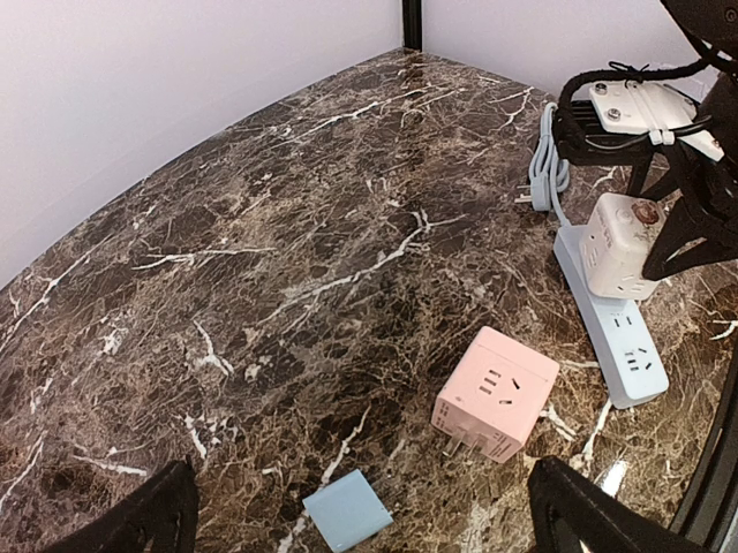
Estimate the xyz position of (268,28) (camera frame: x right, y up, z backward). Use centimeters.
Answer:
(-14.7, 40.2, -53.9)

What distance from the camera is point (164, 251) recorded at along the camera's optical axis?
15.90 inches

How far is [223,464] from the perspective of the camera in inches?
10.16

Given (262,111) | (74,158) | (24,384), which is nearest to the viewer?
(24,384)

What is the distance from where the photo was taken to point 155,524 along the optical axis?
2.68 inches

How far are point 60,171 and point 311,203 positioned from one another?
0.367m

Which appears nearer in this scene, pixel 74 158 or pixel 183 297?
pixel 183 297

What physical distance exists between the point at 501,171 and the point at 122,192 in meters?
0.511

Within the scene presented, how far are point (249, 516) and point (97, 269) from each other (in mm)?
338

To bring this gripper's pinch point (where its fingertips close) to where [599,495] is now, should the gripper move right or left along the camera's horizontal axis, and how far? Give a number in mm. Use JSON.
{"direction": "right", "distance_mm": 50}

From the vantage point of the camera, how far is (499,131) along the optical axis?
1.603 ft

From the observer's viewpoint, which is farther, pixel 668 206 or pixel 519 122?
pixel 519 122

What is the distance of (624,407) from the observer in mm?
242

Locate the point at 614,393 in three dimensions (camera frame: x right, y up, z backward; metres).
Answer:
(0.193, -0.088, -0.249)

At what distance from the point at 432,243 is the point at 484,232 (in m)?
0.055

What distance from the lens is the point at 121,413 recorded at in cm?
28.7

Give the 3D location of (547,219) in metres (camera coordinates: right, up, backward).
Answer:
(0.196, 0.061, -0.379)

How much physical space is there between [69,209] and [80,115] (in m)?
0.137

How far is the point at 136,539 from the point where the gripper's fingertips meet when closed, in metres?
0.058

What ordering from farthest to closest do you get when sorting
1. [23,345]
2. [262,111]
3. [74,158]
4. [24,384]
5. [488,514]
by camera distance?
[262,111] → [74,158] → [23,345] → [24,384] → [488,514]

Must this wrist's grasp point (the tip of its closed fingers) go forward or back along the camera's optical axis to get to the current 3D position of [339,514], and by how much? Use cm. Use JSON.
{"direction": "forward", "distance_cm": 11.7}

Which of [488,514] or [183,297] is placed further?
[183,297]

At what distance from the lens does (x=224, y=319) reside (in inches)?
13.38

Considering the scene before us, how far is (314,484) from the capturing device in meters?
0.246

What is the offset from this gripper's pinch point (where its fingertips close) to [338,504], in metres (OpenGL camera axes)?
(-0.015, -0.083, -0.121)

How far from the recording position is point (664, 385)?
0.228m

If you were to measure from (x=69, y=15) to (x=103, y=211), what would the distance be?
276 mm
